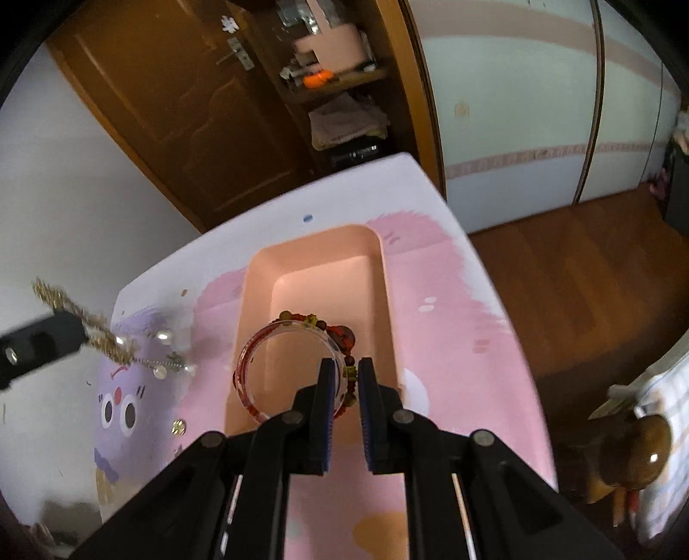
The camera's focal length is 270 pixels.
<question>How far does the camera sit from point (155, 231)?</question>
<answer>43.2 in or so.</answer>
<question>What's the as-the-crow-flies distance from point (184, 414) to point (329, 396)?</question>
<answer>Around 9.7 in, point to point.</answer>
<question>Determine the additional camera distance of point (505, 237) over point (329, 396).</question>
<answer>Looks like 33.7 in.</answer>
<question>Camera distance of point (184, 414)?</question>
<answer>I'd say 9.3 in.</answer>
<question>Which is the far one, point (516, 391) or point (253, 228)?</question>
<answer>Point (253, 228) is further away.</answer>
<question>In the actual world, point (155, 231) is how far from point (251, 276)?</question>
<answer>Close to 50.9 in.</answer>
